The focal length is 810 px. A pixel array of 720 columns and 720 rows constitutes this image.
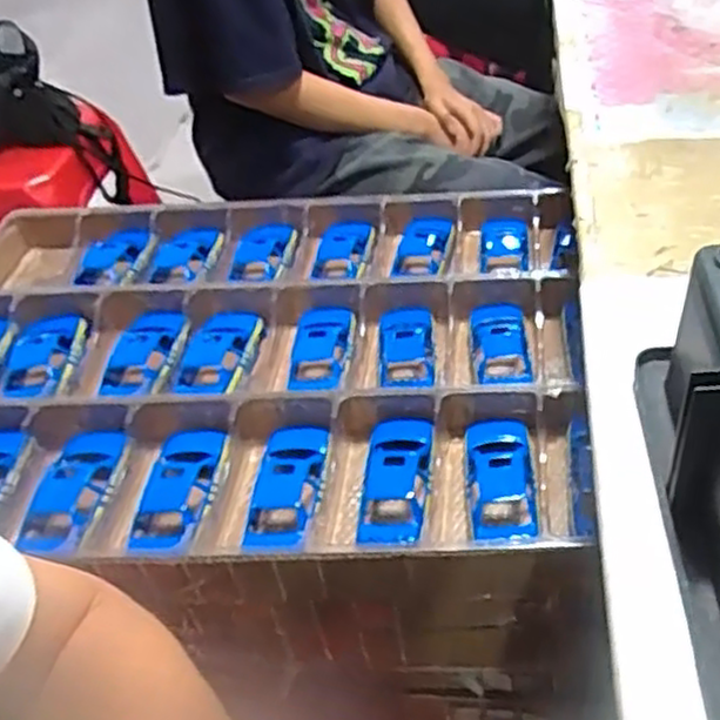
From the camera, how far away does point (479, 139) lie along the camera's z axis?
109.2 centimetres

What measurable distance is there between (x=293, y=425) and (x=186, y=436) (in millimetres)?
84

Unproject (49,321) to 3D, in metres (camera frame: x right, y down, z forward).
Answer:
(-0.279, -0.034, 0.844)

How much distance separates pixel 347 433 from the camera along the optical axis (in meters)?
0.675

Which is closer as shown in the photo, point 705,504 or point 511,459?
point 705,504

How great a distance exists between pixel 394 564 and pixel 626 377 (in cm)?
21.2

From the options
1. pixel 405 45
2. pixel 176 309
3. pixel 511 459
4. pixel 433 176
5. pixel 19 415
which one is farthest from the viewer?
pixel 405 45

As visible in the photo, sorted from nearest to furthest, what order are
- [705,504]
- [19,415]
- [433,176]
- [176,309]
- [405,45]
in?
1. [705,504]
2. [19,415]
3. [176,309]
4. [433,176]
5. [405,45]

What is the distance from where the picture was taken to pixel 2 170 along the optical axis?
1.388 meters

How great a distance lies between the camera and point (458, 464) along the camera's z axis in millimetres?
641

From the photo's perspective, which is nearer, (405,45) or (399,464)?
(399,464)

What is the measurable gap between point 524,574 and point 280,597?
0.172m

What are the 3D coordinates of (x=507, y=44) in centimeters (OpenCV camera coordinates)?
(29.8, -61.6, 157.6)

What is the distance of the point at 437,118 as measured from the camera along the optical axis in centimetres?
110.1

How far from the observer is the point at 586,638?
1.954 feet

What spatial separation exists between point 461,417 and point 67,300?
411 mm

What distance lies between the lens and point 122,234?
932 mm

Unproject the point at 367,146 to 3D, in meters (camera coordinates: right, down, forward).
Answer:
(0.018, -0.268, 1.051)

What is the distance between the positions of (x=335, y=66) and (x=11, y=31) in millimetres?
672

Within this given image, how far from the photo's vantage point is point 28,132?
1421mm

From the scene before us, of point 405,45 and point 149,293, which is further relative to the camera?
point 405,45

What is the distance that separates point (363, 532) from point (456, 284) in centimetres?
28.1

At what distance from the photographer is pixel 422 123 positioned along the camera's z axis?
3.574 ft
